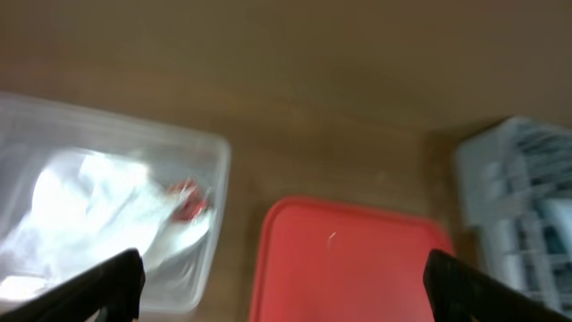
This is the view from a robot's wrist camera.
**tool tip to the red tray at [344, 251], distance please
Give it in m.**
Roughly 0.349 meters.

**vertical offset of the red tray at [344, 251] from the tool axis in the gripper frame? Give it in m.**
Down by 0.229 meters.

